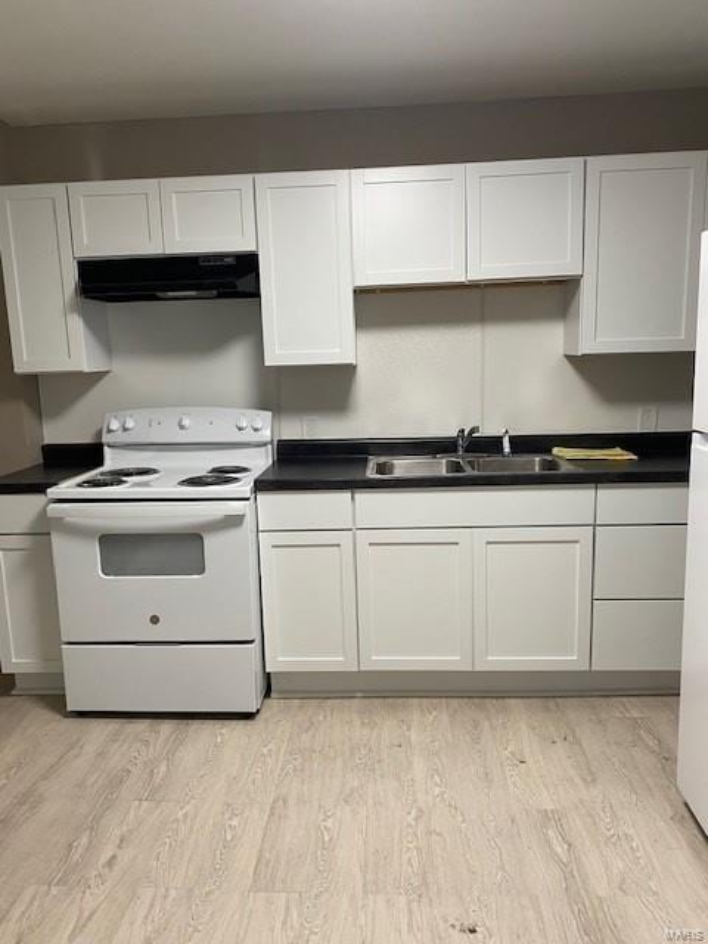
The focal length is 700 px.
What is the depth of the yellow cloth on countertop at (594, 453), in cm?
292.2
